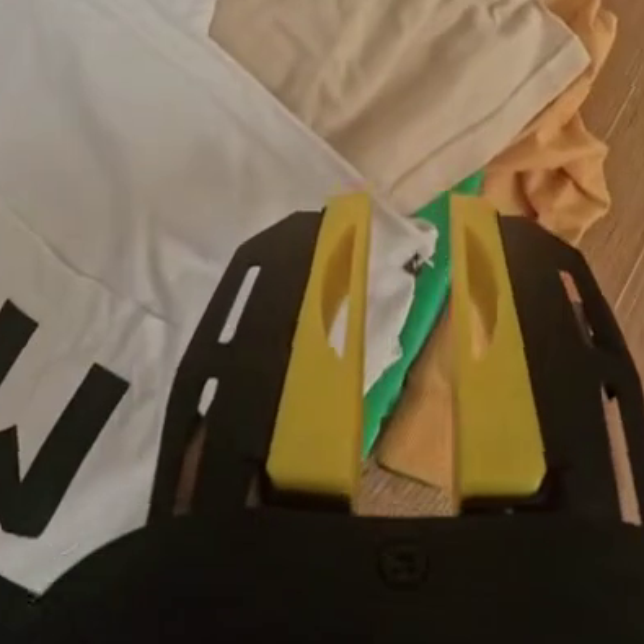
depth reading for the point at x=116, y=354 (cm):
23.3
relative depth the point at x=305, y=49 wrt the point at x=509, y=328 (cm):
15.2
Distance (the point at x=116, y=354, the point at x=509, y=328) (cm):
20.9
